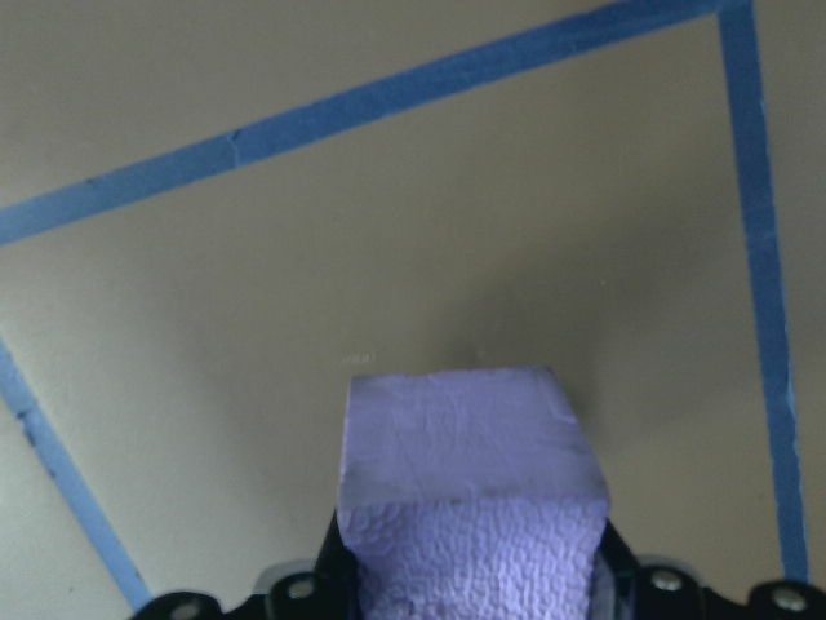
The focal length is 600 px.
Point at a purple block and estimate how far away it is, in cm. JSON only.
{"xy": [474, 496], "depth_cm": 11.9}
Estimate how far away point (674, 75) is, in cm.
16.5
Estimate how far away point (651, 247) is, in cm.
18.1
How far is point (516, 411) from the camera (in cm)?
14.2
